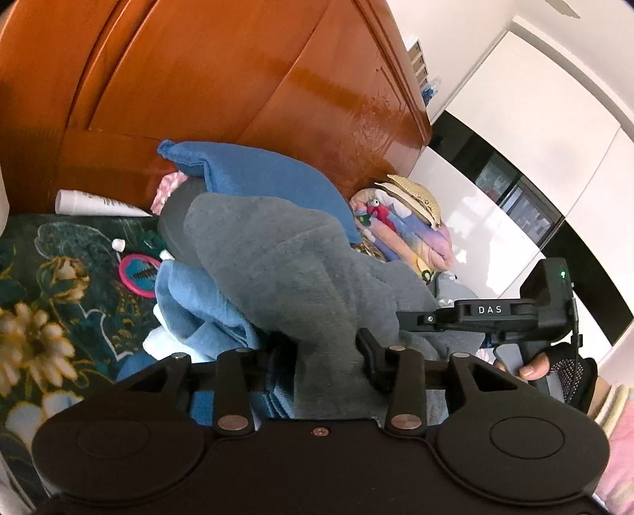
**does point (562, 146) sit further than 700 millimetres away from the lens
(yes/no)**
Yes.

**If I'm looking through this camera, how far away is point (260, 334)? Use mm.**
124 millimetres.

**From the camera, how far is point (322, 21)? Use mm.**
363 millimetres.

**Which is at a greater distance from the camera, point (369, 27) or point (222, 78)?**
Point (369, 27).

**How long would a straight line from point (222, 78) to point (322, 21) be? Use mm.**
208 millimetres.

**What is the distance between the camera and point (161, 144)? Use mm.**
332 millimetres.

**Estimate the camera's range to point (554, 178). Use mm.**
1398 millimetres.

